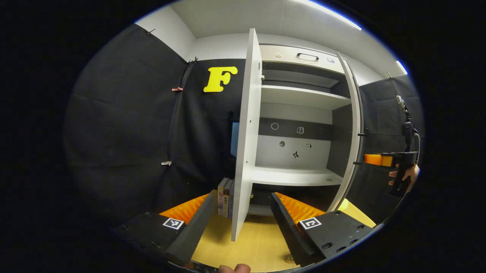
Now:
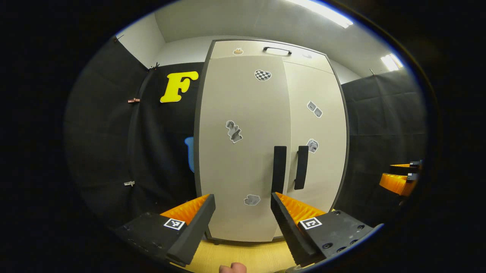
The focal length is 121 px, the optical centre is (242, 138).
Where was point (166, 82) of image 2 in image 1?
[208, 75]
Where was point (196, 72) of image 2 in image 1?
[235, 68]
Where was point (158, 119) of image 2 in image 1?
[202, 106]
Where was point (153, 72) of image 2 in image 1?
[193, 65]
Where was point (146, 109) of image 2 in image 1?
[189, 97]
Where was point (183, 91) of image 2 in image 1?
[224, 83]
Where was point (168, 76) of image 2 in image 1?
[209, 69]
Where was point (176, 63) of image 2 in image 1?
[214, 59]
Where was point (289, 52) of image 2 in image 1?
[317, 58]
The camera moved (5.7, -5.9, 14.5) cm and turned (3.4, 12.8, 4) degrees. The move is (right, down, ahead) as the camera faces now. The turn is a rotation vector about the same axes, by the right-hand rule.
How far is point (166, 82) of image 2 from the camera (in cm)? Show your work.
In image 1: (208, 75)
Lens distortion: too large to triangulate
Estimated depth ≈ 80.4 cm
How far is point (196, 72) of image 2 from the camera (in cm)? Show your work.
In image 1: (235, 68)
Lens distortion: too large to triangulate
Estimated depth ≈ 87.4 cm
